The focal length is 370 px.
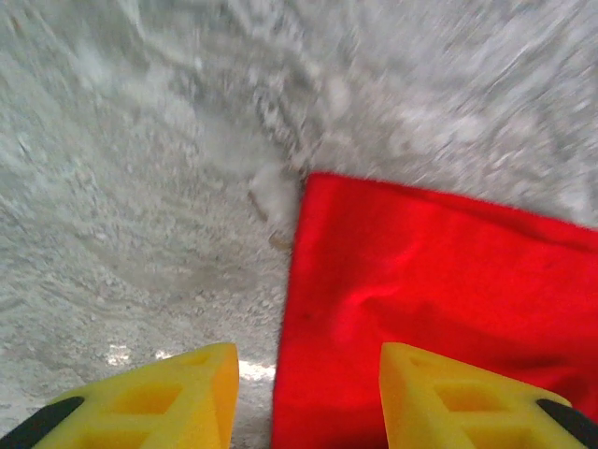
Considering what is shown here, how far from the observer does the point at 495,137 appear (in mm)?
110

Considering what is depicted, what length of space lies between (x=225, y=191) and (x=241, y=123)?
0.063 feet

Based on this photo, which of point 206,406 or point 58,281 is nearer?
point 206,406

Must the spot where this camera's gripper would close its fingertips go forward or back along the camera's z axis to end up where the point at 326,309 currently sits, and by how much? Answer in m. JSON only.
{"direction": "forward", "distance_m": 0.026}

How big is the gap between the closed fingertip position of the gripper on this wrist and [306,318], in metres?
0.03

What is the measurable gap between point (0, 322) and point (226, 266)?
0.223ft

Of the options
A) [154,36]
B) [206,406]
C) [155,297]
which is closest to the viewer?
[206,406]

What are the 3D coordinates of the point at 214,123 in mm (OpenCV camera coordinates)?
(-24, -27, 98)

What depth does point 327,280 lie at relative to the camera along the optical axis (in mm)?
116

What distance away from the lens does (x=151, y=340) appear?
115mm

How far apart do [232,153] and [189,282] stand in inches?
1.62

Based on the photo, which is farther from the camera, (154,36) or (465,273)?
(465,273)

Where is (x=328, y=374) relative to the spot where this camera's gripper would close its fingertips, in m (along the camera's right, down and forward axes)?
(0.007, 0.017, 0.034)

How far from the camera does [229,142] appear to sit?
0.327ft

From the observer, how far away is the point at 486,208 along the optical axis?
0.12 m

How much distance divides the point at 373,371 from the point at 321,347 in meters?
0.02

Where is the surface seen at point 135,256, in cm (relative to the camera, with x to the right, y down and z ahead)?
(-4.9, 0.9, 10.6)

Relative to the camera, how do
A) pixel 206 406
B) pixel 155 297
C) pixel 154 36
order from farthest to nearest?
pixel 155 297 → pixel 154 36 → pixel 206 406

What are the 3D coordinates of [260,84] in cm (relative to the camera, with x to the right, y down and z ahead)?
(-1.1, -3.7, 9.6)

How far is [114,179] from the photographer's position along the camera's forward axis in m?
0.10

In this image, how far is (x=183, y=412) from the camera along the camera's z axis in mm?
60

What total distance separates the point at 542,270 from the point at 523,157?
0.135ft

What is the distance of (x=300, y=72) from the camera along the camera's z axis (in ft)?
0.32

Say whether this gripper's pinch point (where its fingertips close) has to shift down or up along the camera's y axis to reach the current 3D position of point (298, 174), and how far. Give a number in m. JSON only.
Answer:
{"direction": "up", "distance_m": 0.049}

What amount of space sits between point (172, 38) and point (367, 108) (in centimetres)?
5.4

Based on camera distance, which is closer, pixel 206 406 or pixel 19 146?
pixel 206 406

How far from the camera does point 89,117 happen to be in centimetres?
9.3
